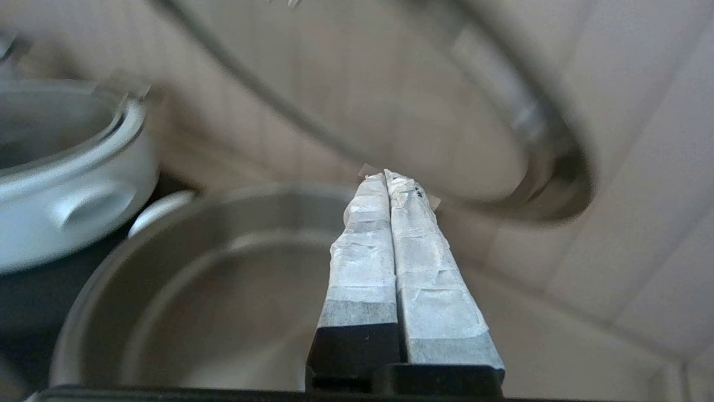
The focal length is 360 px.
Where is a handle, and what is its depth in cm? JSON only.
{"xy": [87, 208], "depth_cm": 42.8}
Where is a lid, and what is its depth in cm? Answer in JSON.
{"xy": [395, 76], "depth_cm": 40.4}
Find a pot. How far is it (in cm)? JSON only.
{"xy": [78, 162], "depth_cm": 42.2}
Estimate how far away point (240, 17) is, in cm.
48.2
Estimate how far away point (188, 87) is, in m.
0.622
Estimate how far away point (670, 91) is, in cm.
27.5
